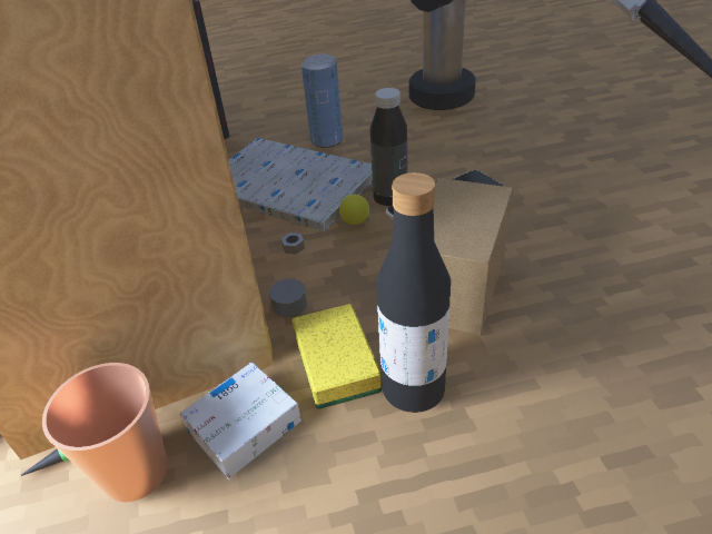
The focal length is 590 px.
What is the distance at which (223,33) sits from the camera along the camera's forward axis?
1.391 meters

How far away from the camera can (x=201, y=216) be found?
0.464 m

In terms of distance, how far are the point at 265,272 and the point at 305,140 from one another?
0.326m

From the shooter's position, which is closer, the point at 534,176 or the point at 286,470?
the point at 286,470

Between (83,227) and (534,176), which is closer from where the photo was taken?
(83,227)

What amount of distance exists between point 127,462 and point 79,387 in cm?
7.8

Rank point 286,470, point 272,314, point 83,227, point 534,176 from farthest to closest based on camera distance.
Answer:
1. point 534,176
2. point 272,314
3. point 286,470
4. point 83,227

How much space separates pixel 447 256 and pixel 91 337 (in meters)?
0.328

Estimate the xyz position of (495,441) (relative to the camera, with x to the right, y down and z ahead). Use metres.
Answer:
(0.122, 0.152, 0.523)

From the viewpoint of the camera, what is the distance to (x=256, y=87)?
1138 mm

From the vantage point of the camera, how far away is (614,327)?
615 mm

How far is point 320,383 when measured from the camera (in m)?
0.545

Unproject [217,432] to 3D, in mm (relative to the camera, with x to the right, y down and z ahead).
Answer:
(-122, 145, 510)

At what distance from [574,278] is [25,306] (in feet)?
1.812

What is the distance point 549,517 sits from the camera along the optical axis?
47.0cm

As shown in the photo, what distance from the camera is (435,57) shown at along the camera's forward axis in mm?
972

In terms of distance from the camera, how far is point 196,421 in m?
0.520

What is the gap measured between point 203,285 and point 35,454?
23.4 cm

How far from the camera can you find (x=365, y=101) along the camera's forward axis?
1054mm

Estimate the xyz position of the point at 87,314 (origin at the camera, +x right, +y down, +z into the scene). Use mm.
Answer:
(-221, 39, 471)

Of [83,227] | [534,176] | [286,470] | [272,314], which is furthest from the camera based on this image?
[534,176]

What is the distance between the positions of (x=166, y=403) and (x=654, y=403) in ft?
1.493
